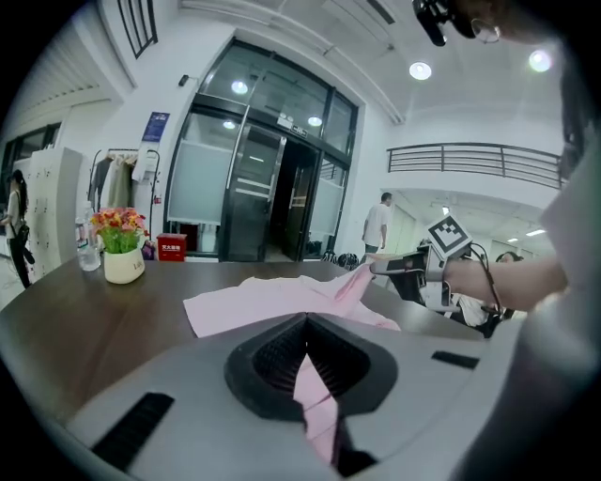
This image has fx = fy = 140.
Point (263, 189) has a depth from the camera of 2.38 m.
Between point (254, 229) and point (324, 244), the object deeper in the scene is point (324, 244).
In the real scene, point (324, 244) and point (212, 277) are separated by 3.37 m, point to point.
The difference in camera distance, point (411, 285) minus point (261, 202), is -2.19 m.
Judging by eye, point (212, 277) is 0.39 m from the camera.
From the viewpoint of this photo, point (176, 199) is 1.72 m away.
